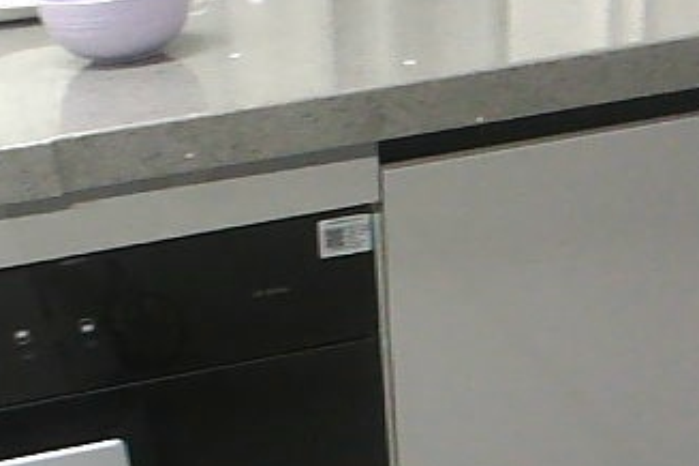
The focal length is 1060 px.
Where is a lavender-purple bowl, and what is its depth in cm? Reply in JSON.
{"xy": [110, 20], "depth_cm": 85.4}
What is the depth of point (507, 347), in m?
0.855
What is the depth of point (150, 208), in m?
0.756
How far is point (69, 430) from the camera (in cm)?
81.9
